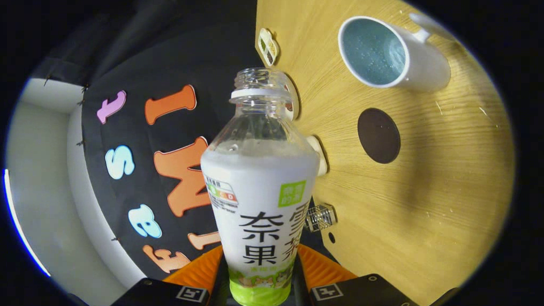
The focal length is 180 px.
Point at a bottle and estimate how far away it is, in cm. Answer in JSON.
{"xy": [258, 158], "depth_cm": 6.7}
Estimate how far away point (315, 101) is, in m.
0.374
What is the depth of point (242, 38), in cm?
65.3
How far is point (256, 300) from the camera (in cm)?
10.7
